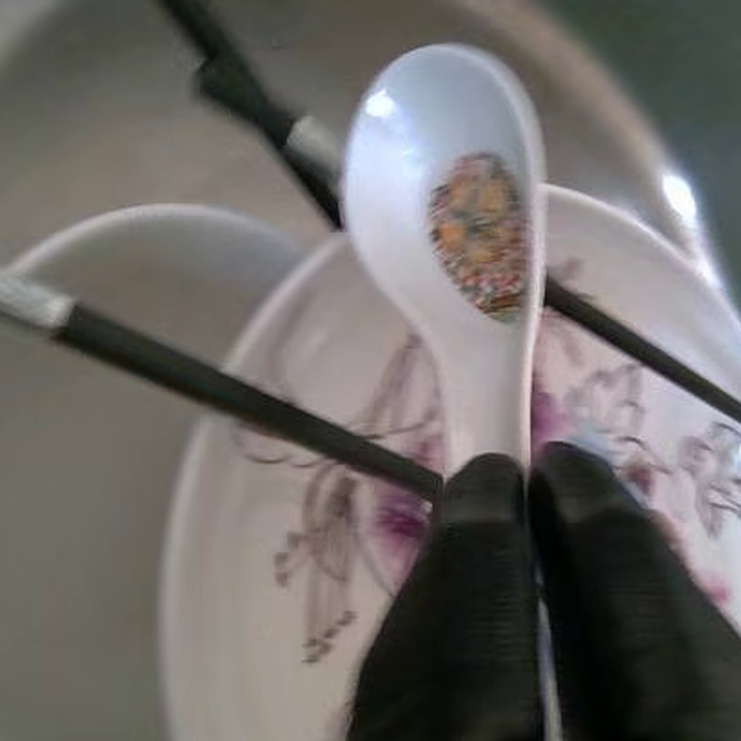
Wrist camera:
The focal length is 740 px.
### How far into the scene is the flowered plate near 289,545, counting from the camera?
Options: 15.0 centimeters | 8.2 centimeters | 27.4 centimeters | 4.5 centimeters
15.0 centimeters

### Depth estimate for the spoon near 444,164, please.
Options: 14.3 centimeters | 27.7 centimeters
14.3 centimeters

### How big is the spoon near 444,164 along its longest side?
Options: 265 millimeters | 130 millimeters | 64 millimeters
64 millimeters

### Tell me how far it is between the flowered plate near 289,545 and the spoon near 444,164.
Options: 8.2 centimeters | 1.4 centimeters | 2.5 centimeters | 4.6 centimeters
8.2 centimeters

